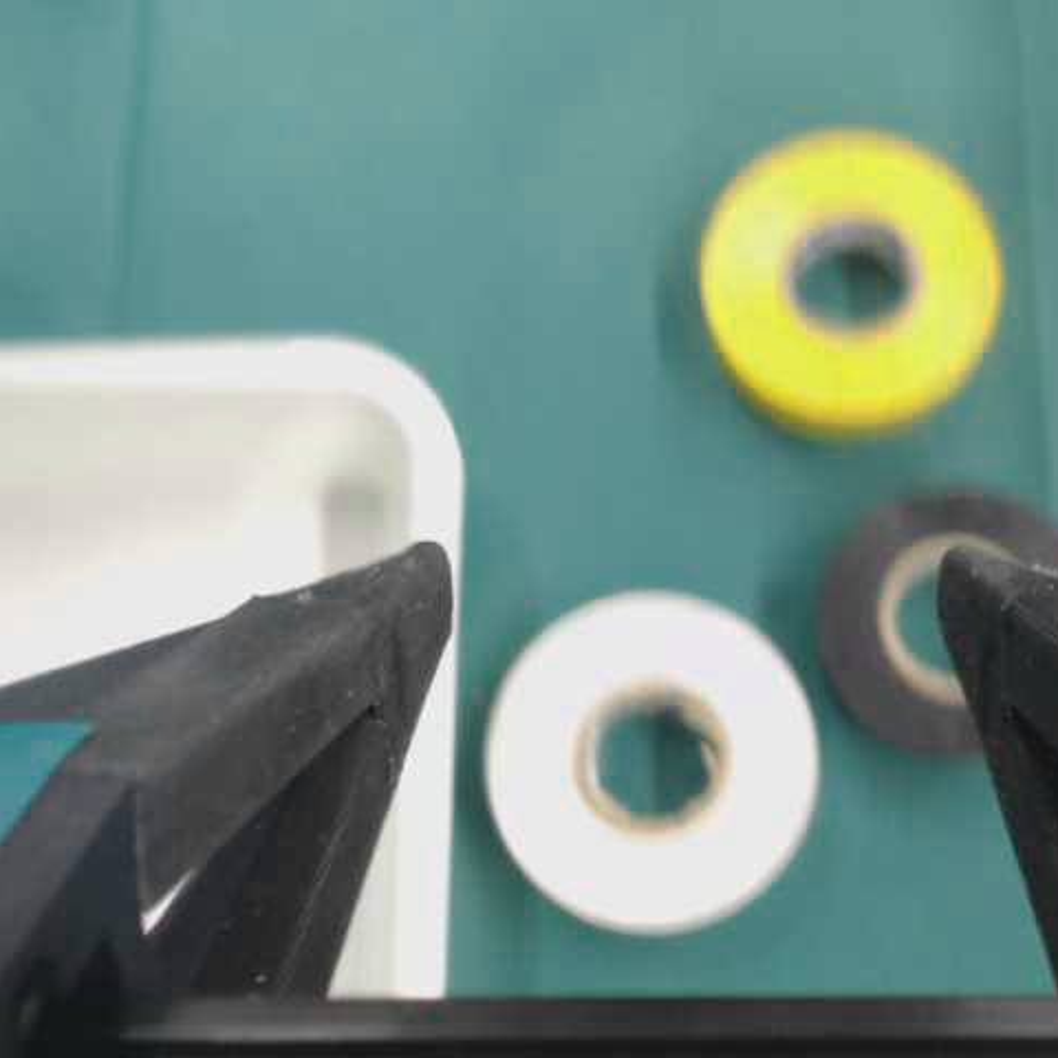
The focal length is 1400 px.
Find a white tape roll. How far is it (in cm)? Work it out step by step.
Position in the image: (635, 876)
Edges: (652, 594), (652, 933)
Span in the image = 933 - 594 = 339 px
Actual span: about 8.0 cm
Distance = focal length * actual span / span in the image = 1400 * 8.0 / 339 = 33.0 cm
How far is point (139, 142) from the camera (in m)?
0.39
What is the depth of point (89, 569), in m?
0.36
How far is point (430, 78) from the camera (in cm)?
39.5
